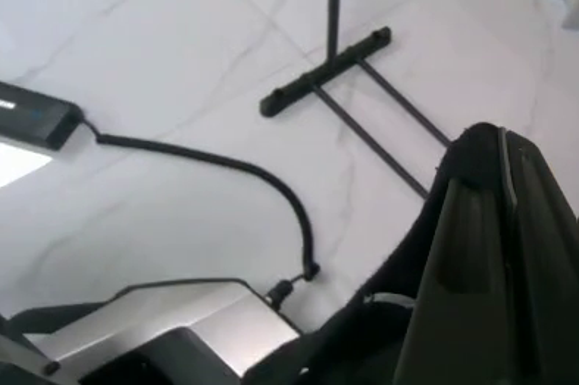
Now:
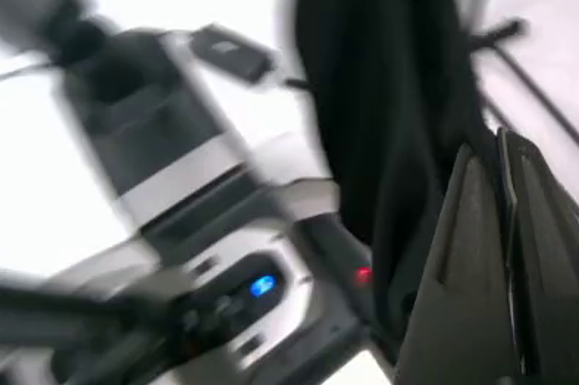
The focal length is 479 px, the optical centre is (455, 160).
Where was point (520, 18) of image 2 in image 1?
[387, 28]
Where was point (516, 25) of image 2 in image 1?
[380, 36]
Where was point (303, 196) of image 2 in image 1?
[131, 312]
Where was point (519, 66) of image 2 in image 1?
[391, 82]
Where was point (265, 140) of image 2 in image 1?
[83, 218]
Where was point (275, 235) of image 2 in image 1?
out of view
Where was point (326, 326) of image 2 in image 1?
out of view
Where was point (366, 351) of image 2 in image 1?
out of view
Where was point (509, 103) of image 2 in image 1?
[384, 126]
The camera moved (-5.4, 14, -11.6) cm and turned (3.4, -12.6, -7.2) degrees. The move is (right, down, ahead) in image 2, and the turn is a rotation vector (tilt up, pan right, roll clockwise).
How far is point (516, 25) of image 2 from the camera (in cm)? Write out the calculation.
In image 1: (380, 36)
Lens distortion: small
With the camera's turn undone = (380, 36) rotated by (-3.4, 12.6, 7.2) degrees = (500, 65)
Disparity in y = 65 - 25 = 40 px
Pixels from centre = 65 - 160 = -95 px
Depth = (focal length · move down - pixels from centre · move ahead) / disparity = (479 · 14 - (-95) · (-11.6)) / 40 = (6706 - 1102) / 40 = 5604 / 40 = 140.1 cm
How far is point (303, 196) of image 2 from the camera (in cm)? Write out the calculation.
In image 1: (131, 312)
Lens distortion: small
With the camera's turn undone = (131, 312) rotated by (-3.4, 12.6, 7.2) degrees = (247, 293)
Disparity in y = 293 - 196 = 97 px
Pixels from centre = 293 - 160 = 133 px
Depth = (focal length · move down - pixels from centre · move ahead) / disparity = (479 · 14 - 133 · (-11.6)) / 97 = (6706 - (-1542.8)) / 97 = 8248.8 / 97 = 85.0 cm
